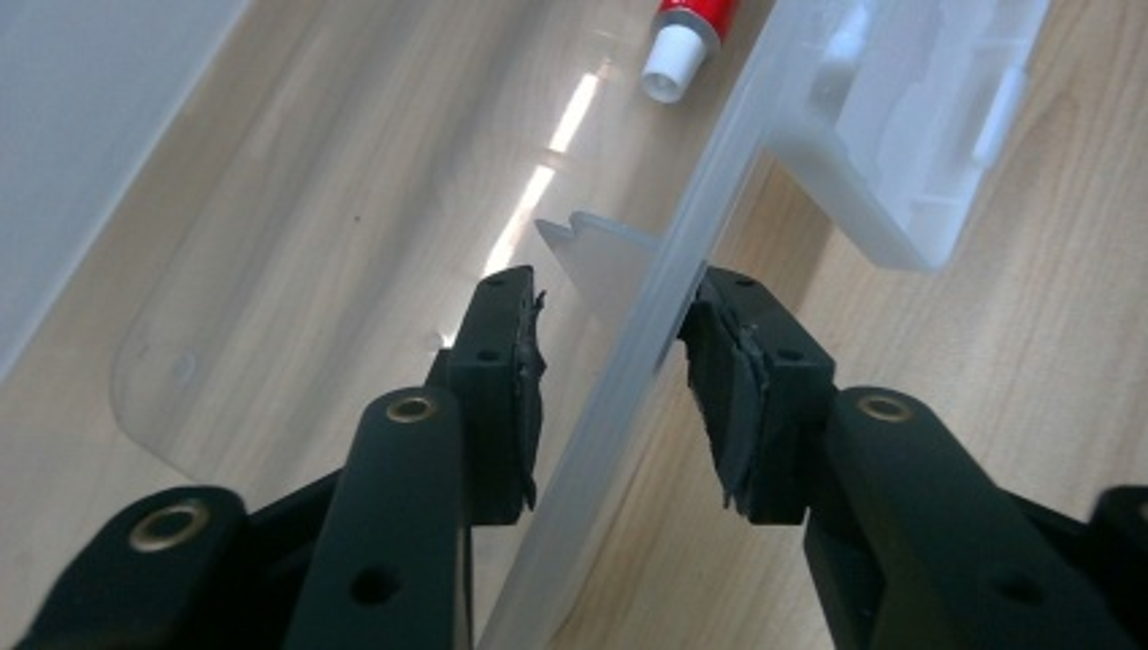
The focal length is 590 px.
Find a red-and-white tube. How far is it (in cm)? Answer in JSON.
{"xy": [675, 58], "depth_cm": 16.3}
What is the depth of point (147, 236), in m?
0.207
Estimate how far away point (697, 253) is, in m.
0.073
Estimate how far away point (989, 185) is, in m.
0.158
